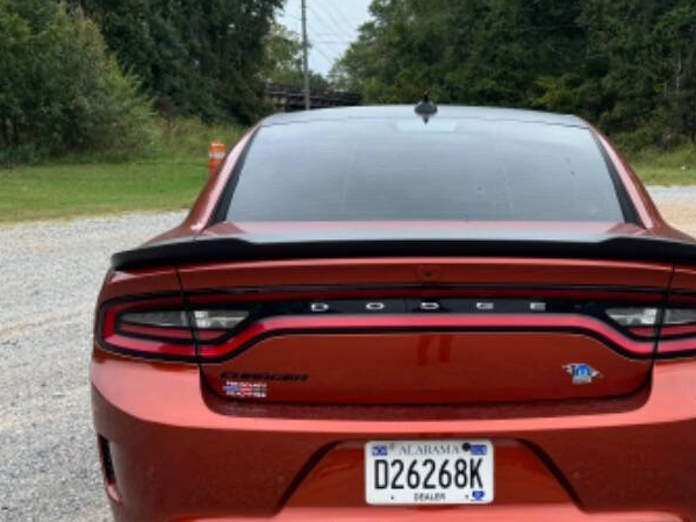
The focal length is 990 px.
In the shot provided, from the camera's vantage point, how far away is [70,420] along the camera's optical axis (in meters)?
5.15

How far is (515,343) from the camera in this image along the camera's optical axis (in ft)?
8.16

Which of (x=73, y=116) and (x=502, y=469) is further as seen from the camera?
(x=73, y=116)

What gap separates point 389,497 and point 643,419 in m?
0.69

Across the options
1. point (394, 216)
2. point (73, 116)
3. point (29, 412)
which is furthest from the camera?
point (73, 116)

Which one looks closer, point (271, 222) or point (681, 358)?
point (681, 358)

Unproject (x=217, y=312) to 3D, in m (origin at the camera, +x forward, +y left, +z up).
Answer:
(2.61, 0.33, -0.14)

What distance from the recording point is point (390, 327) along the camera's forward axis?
8.22 ft

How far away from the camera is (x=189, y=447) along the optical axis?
2.57 metres

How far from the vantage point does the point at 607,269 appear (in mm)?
2506

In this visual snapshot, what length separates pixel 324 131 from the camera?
3.86 m

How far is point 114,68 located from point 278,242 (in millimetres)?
35651

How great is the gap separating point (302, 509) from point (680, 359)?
1.08m

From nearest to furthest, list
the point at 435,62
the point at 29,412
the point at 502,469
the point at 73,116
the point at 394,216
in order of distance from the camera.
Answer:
1. the point at 502,469
2. the point at 394,216
3. the point at 29,412
4. the point at 73,116
5. the point at 435,62

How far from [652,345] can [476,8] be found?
50.2 metres

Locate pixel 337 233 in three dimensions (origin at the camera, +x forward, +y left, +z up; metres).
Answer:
(2.72, 0.02, 0.07)

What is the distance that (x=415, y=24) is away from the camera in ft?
173

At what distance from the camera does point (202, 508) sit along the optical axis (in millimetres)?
2600

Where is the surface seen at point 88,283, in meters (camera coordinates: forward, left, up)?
(9.42, 2.34, -0.22)

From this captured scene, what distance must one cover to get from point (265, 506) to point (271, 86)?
235 ft

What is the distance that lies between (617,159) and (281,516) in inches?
74.2

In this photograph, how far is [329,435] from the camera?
2.50m

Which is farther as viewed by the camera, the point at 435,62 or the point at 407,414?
the point at 435,62
